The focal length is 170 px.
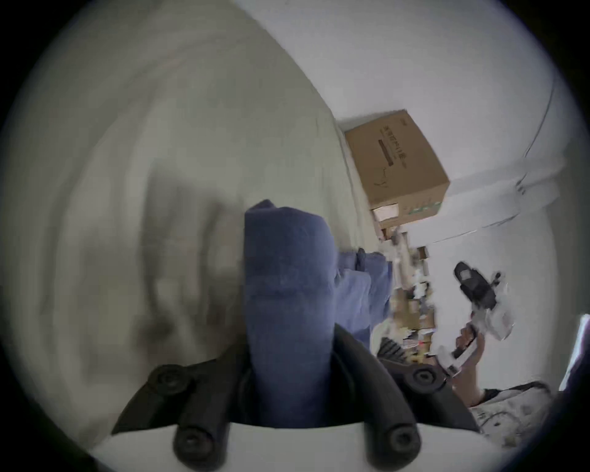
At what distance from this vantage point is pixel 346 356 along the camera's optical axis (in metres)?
0.061

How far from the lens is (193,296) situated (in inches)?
3.13

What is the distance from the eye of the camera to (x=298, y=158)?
23.2 centimetres

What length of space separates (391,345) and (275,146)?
1.910 ft

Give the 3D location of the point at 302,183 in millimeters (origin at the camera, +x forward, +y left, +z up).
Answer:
(221, -9, 70)

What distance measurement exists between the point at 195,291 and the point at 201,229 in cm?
3.6

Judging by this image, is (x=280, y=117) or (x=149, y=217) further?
(x=280, y=117)

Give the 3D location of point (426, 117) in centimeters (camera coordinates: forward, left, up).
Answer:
(82.9, -95.7, 86.9)

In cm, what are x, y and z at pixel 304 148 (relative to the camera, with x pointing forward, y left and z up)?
(26.1, -1.4, 14.3)

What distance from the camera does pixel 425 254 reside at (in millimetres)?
2388

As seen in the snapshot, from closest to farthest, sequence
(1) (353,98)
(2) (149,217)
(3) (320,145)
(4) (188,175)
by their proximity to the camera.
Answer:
1. (2) (149,217)
2. (4) (188,175)
3. (3) (320,145)
4. (1) (353,98)

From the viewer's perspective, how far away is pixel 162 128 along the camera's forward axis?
7.4 centimetres

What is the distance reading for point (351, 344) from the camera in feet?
0.219

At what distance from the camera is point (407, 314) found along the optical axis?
143.9 centimetres

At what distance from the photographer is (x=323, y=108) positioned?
0.622m

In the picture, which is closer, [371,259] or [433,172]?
[371,259]

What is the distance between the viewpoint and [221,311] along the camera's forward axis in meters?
0.091

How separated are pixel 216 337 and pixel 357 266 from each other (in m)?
0.265

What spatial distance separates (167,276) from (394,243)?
4.786 feet

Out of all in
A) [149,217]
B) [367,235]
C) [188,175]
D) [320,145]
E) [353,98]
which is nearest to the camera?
[149,217]

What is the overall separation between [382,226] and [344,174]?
0.850 meters

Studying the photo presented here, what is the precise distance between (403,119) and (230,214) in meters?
1.279

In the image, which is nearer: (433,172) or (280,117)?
(280,117)
